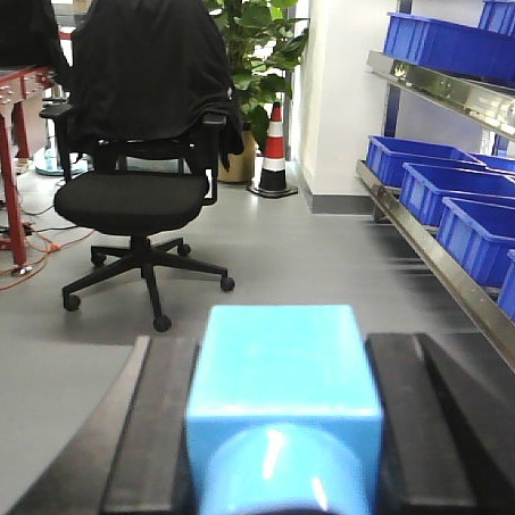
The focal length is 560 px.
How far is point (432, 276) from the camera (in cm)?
237.9
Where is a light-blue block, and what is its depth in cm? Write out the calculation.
Pixel: (285, 413)
Edges: (187, 410), (381, 410)
Size in the image = 381 - 187 = 194 px
Physical size ≈ 2.9 cm
Depth = focal length · physical size / size in the image = 560 · 2.9 / 194 = 8.4 cm
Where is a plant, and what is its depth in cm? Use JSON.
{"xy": [250, 0], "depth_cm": 289.7}
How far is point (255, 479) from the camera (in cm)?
7.3
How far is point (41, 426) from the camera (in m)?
1.505
